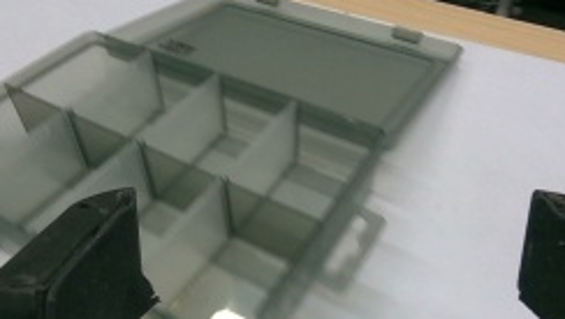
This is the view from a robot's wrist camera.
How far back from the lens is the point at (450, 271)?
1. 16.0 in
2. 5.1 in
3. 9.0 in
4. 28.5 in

3. 9.0 in

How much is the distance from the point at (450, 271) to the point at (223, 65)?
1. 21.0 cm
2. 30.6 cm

1. 21.0 cm

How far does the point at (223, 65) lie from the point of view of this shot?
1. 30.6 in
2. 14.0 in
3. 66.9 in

2. 14.0 in

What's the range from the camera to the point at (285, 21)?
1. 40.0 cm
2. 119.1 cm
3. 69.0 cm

1. 40.0 cm

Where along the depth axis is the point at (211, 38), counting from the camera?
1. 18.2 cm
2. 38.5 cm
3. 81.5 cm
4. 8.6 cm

2. 38.5 cm

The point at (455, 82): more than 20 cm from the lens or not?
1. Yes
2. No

1. Yes

